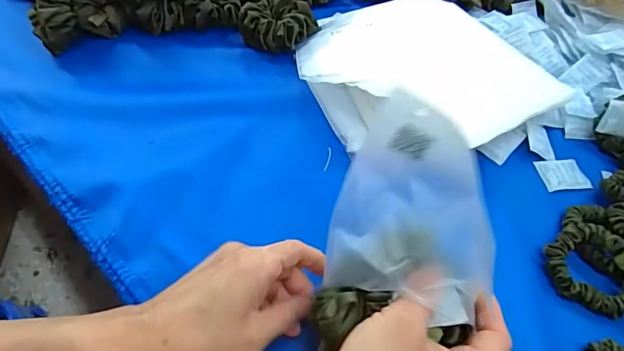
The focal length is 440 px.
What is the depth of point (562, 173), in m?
0.397
